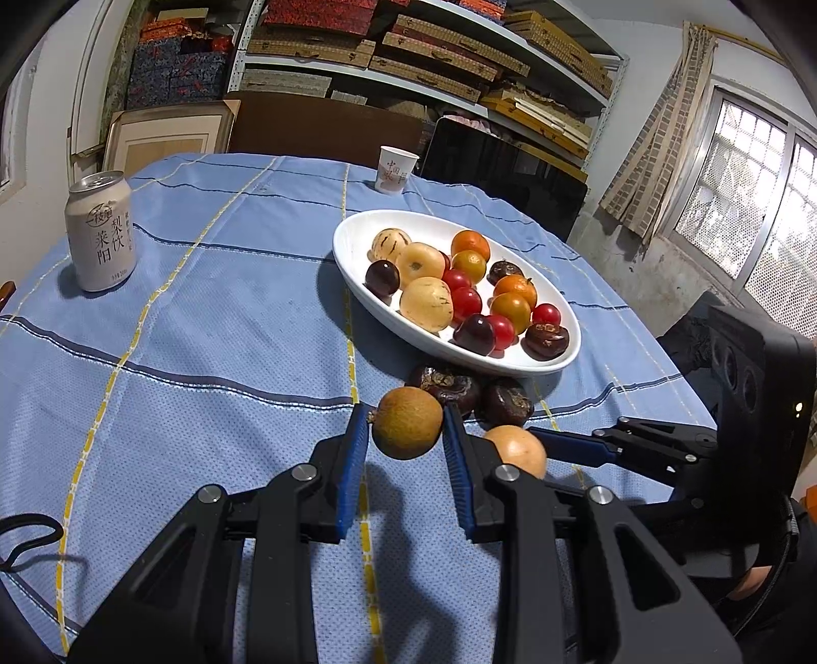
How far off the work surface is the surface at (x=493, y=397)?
0.7 in
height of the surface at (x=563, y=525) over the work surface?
3.5 in
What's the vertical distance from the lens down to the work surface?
6.0 in
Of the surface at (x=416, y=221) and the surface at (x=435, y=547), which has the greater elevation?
the surface at (x=416, y=221)
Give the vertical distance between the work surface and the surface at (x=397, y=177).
1.3 in
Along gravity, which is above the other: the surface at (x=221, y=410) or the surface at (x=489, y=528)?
the surface at (x=489, y=528)
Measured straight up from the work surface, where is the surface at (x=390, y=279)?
1.2 in
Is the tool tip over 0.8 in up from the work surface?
yep
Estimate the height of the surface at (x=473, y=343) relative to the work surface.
1.1 in
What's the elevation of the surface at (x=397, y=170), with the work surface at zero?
1.8 in
